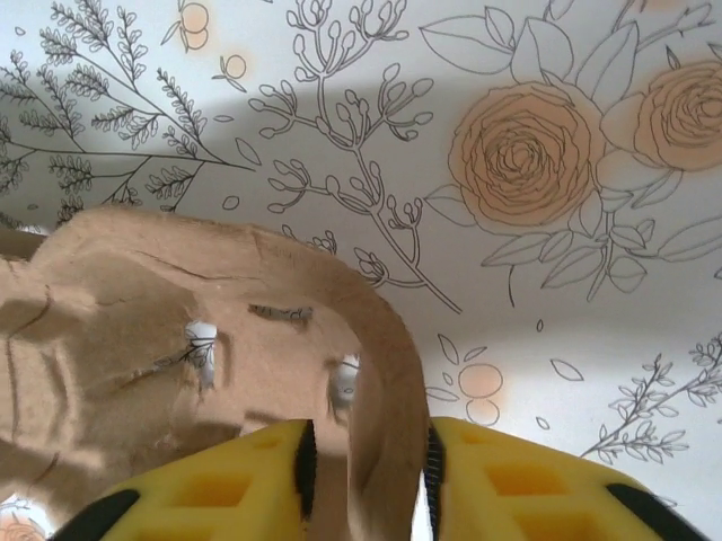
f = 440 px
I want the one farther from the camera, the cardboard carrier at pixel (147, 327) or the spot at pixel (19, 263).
The cardboard carrier at pixel (147, 327)
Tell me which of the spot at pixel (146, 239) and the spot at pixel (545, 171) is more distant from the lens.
The spot at pixel (545, 171)
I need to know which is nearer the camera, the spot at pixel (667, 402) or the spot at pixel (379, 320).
The spot at pixel (379, 320)
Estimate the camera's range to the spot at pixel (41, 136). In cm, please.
Around 15.6cm
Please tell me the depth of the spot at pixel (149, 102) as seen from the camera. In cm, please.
Around 14.4cm
